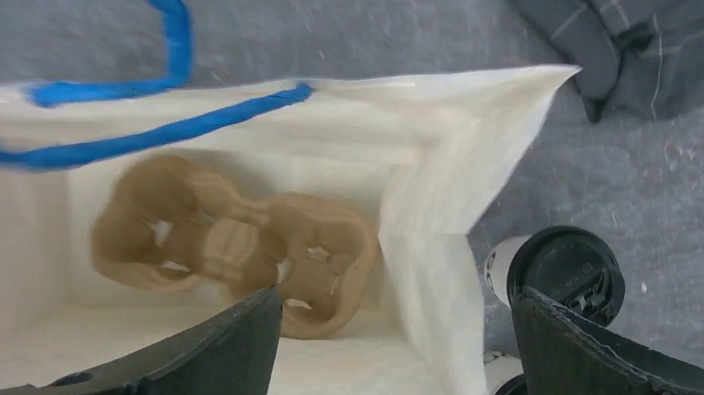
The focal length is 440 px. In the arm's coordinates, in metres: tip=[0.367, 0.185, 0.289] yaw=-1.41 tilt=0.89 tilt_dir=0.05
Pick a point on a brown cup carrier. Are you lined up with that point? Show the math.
Brown cup carrier: at (235, 246)
Where the gripper would land if lowered vertically: (360, 261)
Error right in the image ≈ -0.103 m
Error up in the image ≈ 0.015 m
Image right, in the arm's axes = (cos(yaw), sin(yaw)) = (cos(-1.41), sin(-1.41)) = (0.160, -0.987)
Image up, in the arm's axes = (-sin(yaw), cos(yaw)) = (0.987, 0.160)
Move = error right × image right + error up × image up = -0.103 × (0.160, -0.987) + 0.015 × (0.987, 0.160) = (-0.002, 0.104) m
New position = tip + move = (0.367, 0.185) + (-0.002, 0.104) = (0.365, 0.289) m
Distance to move = √((-0.002)² + 0.104²) = 0.104 m
Lined up (within 0.02 m)? 0.104 ≥ 0.02, so no
